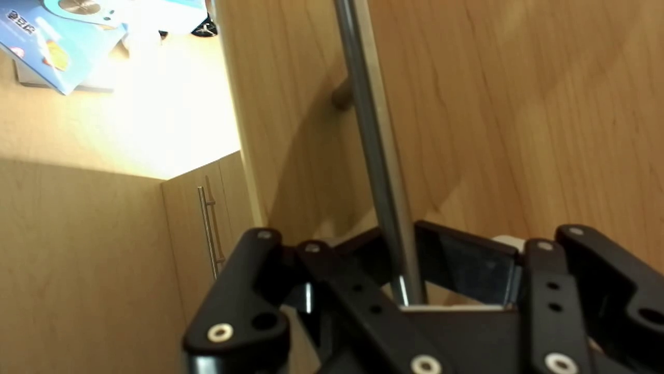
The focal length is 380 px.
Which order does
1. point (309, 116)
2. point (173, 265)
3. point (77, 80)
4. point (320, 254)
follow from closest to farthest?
point (320, 254) < point (309, 116) < point (77, 80) < point (173, 265)

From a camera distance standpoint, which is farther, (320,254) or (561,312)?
(320,254)

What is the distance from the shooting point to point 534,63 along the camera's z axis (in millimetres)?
212

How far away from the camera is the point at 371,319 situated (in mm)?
85

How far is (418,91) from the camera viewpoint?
0.617 feet

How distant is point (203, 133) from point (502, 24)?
1.056 metres

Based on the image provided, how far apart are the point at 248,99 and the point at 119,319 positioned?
37.97 inches

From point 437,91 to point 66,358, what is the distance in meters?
0.997

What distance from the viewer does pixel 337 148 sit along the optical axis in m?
0.169

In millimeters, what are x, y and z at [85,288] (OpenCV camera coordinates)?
(-575, 231, 878)

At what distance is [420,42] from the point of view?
191 mm

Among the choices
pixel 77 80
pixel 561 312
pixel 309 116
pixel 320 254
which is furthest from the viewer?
pixel 77 80

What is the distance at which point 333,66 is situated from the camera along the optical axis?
0.172m

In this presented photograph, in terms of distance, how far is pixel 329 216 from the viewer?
0.164 meters

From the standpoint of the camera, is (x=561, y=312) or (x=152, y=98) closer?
(x=561, y=312)

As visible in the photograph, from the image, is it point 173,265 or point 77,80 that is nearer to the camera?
point 77,80

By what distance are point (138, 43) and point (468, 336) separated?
3.533ft

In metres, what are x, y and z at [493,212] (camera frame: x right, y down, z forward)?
(0.081, 0.012, 0.194)

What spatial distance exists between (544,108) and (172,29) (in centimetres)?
84.6

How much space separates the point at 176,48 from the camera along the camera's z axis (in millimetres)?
1126

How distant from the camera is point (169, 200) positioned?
100.3cm

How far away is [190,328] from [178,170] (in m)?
1.071

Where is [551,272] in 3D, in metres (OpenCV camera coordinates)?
(0.060, 0.023, 0.106)
